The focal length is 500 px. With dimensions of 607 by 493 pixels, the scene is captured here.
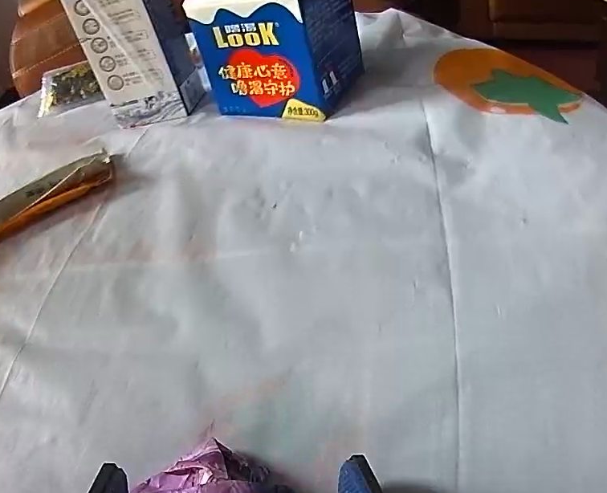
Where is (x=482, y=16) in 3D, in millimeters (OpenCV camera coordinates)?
(703, -908, 1687)

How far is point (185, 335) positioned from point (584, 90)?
1.793 m

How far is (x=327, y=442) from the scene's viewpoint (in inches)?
5.12

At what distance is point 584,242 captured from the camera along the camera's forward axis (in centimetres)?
16.6

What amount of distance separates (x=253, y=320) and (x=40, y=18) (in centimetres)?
130.9

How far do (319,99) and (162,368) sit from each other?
171 mm

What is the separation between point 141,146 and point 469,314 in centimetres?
21.3

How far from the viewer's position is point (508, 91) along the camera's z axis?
0.250 metres

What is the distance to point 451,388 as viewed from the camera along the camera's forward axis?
136 mm

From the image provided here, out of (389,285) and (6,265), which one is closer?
(389,285)

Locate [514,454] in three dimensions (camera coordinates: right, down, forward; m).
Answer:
(0.058, 0.052, 0.116)

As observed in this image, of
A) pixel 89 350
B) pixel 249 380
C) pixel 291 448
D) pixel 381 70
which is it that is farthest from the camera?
pixel 381 70

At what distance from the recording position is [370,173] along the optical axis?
0.223m

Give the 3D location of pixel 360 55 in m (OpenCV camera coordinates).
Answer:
(0.039, -0.123, 0.301)

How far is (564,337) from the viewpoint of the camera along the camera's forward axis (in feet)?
0.457

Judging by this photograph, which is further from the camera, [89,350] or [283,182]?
[283,182]

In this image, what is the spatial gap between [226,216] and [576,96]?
206 millimetres

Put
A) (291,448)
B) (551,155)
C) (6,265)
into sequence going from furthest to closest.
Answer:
(6,265), (551,155), (291,448)

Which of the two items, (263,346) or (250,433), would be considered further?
(263,346)

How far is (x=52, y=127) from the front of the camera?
1.126 feet

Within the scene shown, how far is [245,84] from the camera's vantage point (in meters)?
0.279

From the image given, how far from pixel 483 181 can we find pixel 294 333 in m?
0.109

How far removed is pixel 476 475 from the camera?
0.114 m
